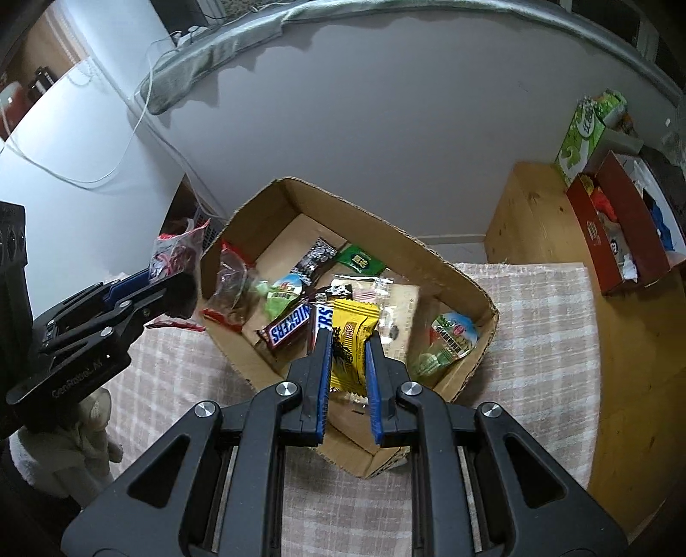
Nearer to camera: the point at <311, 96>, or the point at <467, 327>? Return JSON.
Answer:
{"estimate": "point at <467, 327>"}
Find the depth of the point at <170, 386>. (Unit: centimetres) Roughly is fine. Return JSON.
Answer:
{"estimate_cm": 27}
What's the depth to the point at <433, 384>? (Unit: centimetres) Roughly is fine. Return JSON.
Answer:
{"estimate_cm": 21}
